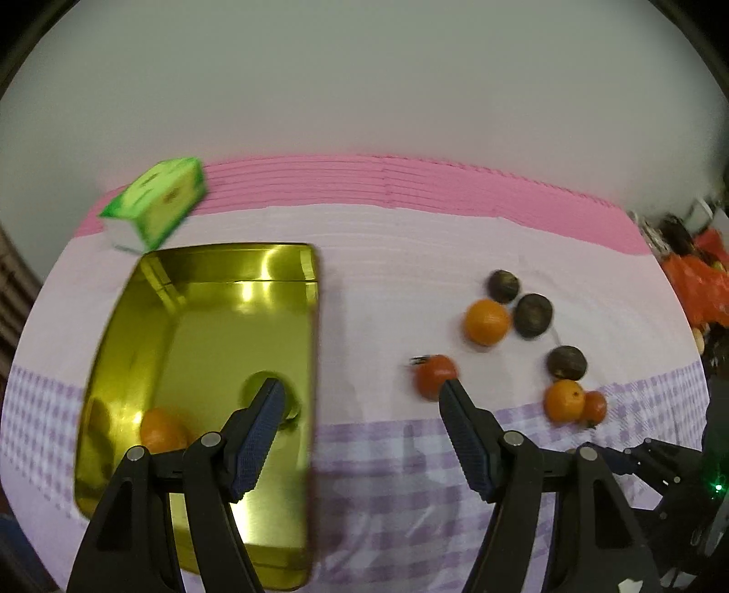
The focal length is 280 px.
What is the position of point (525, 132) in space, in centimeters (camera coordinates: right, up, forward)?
(28.1, 30.6, 35.6)

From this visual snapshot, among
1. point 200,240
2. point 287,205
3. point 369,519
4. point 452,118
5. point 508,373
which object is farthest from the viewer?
point 452,118

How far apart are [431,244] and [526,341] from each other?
0.144 meters

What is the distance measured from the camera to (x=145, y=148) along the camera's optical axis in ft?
1.076

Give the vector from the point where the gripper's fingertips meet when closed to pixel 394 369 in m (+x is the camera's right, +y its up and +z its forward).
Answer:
(0.024, -0.011, 0.081)

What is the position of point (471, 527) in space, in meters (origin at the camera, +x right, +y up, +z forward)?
(0.076, -0.153, 0.142)

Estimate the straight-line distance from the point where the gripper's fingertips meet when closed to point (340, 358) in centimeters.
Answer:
8.5

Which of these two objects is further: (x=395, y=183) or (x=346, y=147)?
(x=346, y=147)

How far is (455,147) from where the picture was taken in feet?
1.297

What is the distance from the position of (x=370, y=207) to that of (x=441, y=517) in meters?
0.322

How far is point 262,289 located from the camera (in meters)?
0.243

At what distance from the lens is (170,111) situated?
0.289 metres

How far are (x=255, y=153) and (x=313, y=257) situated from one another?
31.4cm

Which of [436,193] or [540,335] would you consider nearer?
[540,335]

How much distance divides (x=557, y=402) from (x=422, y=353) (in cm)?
12.4

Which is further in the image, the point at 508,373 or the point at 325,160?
the point at 325,160

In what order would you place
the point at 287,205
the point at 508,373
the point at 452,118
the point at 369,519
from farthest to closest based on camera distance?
the point at 452,118
the point at 287,205
the point at 508,373
the point at 369,519

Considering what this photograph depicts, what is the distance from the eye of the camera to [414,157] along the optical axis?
0.413 meters

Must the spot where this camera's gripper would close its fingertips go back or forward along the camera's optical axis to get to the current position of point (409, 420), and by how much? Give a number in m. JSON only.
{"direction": "forward", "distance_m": 0.058}

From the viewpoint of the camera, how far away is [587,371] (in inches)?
8.49

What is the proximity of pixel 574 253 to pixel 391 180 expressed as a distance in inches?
11.55

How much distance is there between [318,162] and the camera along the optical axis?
15.17 inches

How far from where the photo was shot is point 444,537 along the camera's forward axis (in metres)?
0.139

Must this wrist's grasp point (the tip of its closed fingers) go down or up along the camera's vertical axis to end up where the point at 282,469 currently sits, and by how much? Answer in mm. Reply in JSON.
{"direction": "down", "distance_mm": 73}

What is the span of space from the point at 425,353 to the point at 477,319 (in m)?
0.051

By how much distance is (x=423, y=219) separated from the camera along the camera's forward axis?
1.054 feet

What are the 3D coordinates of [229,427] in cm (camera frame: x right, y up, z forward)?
(-4.3, -3.8, 7.9)
